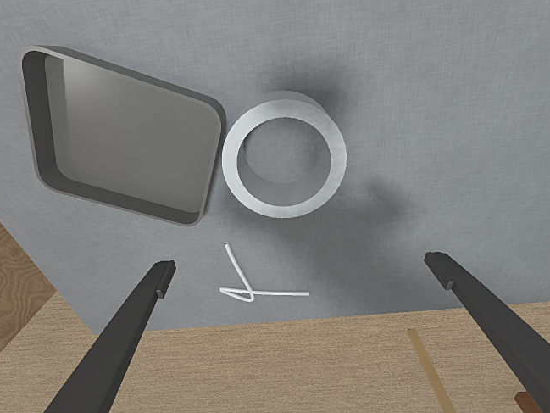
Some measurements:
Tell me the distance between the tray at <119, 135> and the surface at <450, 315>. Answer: About 217.7 centimetres, straight-line.
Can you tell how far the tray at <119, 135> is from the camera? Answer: 24.7 centimetres or so.
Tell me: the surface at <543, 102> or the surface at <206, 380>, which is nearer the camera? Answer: Looks like the surface at <543, 102>.
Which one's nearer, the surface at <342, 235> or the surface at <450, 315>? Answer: The surface at <342, 235> is the nearer one.
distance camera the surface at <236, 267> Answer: It's roughly 32.8 centimetres from the lens.
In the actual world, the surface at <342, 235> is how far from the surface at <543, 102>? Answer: Straight line: 20.9 centimetres.
